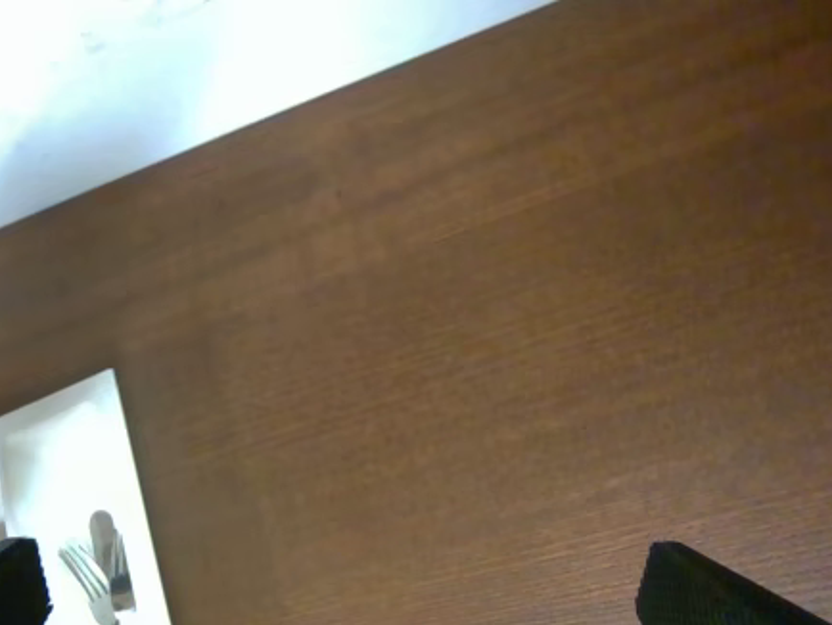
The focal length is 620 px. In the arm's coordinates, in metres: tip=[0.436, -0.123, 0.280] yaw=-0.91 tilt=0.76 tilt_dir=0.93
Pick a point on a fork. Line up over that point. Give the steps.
Fork: at (75, 556)
Where the gripper would land: (458, 546)
Error right in the picture ≈ -0.252 m
Error up in the picture ≈ -0.011 m
Picture right, in the arm's axes = (cos(yaw), sin(yaw)) = (cos(-0.91), sin(-0.91)) = (0.614, -0.790)
Picture up, in the arm's axes = (-sin(yaw), cos(yaw)) = (0.790, 0.614)
Move = error right × picture right + error up × picture up = -0.252 × (0.614, -0.790) + (-0.011) × (0.790, 0.614) = (-0.163, 0.192) m
New position = tip + move = (0.436, -0.123) + (-0.163, 0.192) = (0.273, 0.069) m
Distance to move = √((-0.163)² + 0.192²) = 0.252 m
Lined up to begin with (within 0.02 m)? 0.252 ≥ 0.02, so no
